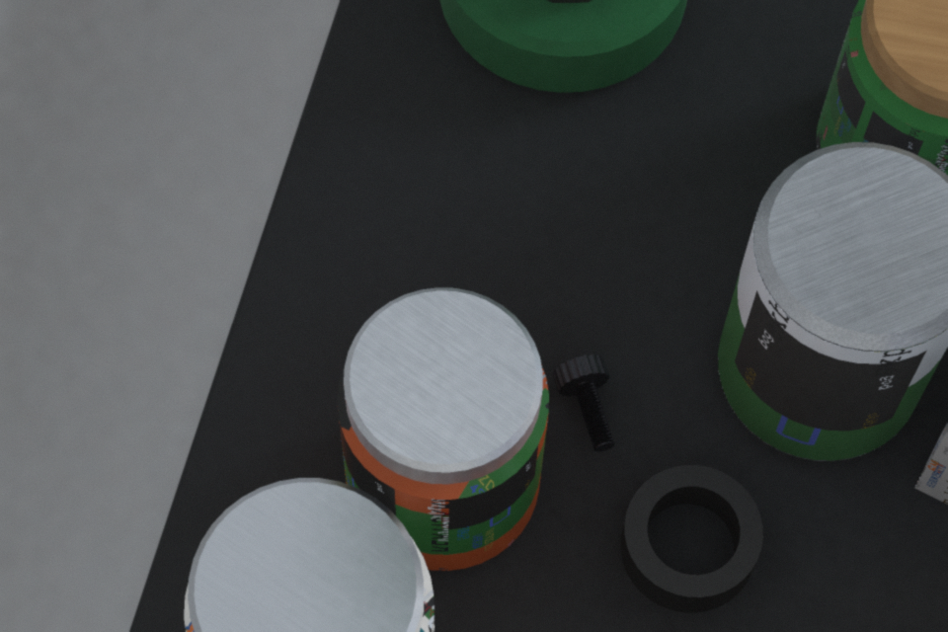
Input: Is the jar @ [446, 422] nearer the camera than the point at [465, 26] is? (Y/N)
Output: Y
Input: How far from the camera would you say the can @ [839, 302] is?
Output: 71.2 cm
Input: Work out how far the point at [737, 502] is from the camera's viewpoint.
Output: 78.1 cm
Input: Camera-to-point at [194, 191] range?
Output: 150.0 cm
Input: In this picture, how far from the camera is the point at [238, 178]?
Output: 162.9 cm
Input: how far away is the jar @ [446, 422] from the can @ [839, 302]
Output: 12.9 cm
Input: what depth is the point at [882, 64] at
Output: 76.3 cm
